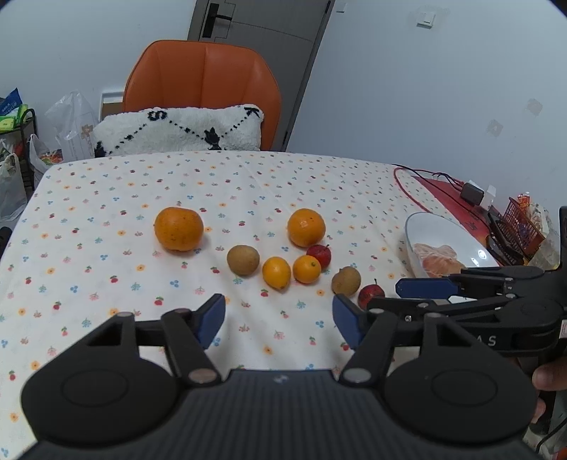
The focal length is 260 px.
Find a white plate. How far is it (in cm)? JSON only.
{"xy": [430, 229], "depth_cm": 34.0}
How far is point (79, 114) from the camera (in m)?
1.016
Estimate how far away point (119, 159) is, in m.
0.313
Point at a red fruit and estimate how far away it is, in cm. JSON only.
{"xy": [321, 253], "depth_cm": 24.9}
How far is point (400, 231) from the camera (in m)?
0.358
